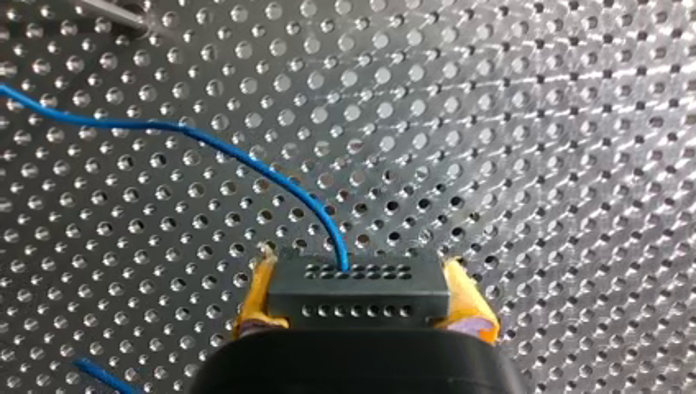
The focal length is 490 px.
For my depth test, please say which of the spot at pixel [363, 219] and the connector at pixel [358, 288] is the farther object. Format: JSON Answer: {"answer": "spot at pixel [363, 219]"}
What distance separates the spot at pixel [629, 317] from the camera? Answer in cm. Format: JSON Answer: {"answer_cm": 32.1}
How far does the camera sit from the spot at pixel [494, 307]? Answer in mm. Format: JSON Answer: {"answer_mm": 320}
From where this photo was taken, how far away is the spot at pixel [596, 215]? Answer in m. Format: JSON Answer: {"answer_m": 0.308}
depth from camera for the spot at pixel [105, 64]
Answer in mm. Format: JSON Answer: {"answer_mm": 290}
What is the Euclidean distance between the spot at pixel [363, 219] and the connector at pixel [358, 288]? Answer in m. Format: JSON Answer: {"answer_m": 0.199}
